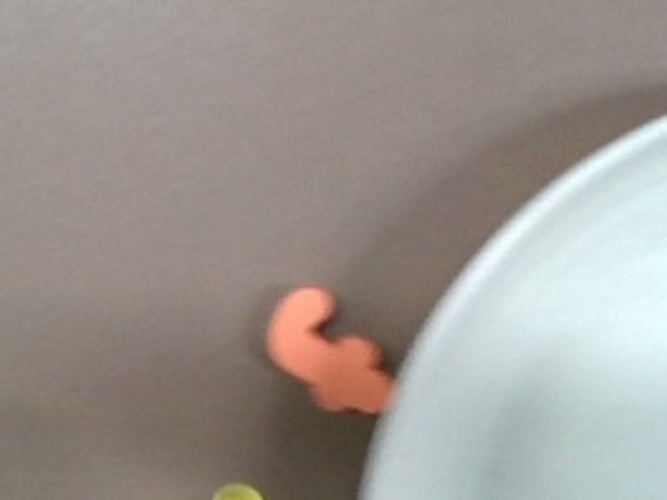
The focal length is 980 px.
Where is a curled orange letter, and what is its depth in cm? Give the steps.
Location: (329, 357)
Edges: (302, 385), (354, 334)
Apparent size = sqrt((354 - 302)^2 + (385 - 334)^2) = 73 px
Actual size: about 1.6 cm
Depth = focal length * actual size / apparent size = 980 * 1.6 / 73 = 21.5 cm
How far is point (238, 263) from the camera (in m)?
0.212
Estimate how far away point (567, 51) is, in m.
0.209
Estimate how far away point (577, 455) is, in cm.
21.5
